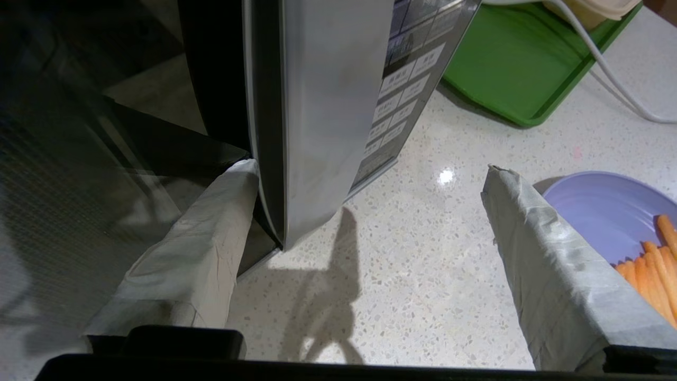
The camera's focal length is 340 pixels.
[request] Give me the depth of the keypad panel at pixel (x=402, y=100). Use inches.
[reply] 7.6 in
[request] How far off is the spot at (x=437, y=213) from whoever took this picture in inches?
[reply] 12.3 in
[request] Taking 9 in as the threshold, is the spot at (x=609, y=160) beyond it from the camera?
[reply] yes
[request] What is the depth value of the plate at pixel (x=597, y=211) in inches?
[reply] 13.0 in
[request] Let me know the depth of the spot at (x=511, y=143). Use inches.
[reply] 14.4 in
[request] Checking: how far is the spot at (x=598, y=297) from the spot at (x=437, y=213) in inches?
[reply] 9.4 in
[request] What is the depth value of the spot at (x=360, y=251) in inches?
[reply] 11.2 in
[request] Let me know the depth of the spot at (x=598, y=297). Use inches.
[reply] 3.0 in
